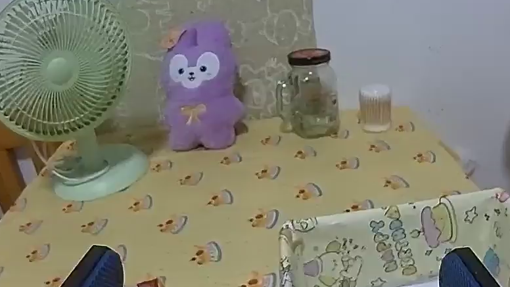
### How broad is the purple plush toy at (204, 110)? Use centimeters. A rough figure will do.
12

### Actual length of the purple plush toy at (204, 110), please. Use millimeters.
228

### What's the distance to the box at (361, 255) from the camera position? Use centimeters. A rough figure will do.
32

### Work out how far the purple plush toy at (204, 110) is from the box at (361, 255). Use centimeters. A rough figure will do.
42

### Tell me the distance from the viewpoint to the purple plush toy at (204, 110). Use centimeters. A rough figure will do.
67

